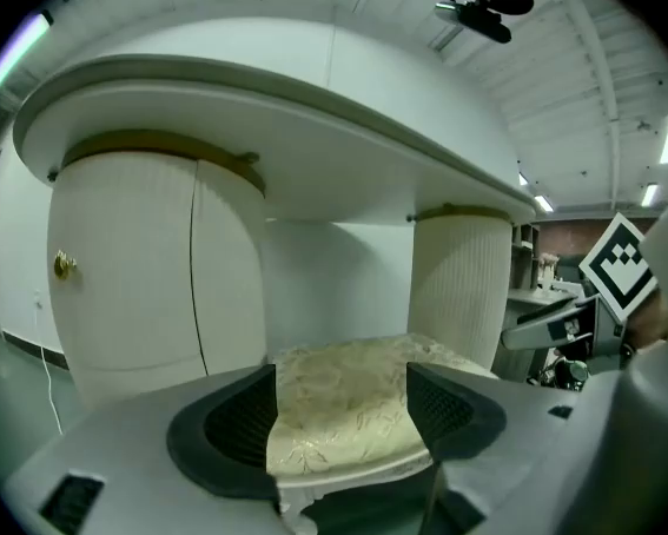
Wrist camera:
depth to point 511,308 (centimetres) = 75
the cushion at pixel 342,408 depth value (centimetres) = 16
point 253,143 distance from lens (centimetres) = 19
depth diff point 361,206 - point 418,382 (centimetres) = 40
estimated 3D distance, the cushion at pixel 342,408 to point 511,308 (centimetres) = 119
